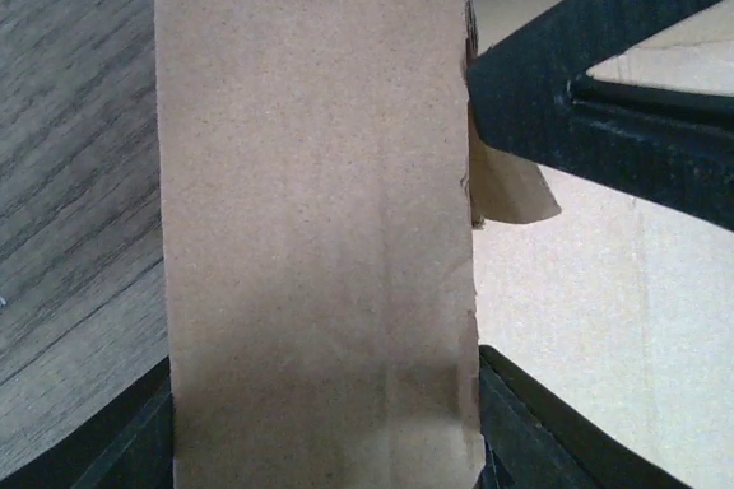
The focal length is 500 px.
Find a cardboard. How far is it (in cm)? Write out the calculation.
Pixel: (314, 31)
Edge pixels: (162, 206), (466, 197)
Size in the image = √((466 - 162)² + (206 - 197)²) = 304 px
True size ≈ 4.6 cm
Distance from the camera = focal length · true size / size in the image = 500 · 4.6 / 304 = 7.6 cm
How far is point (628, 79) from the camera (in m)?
0.175
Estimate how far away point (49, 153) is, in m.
0.159
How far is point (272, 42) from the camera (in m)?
0.074
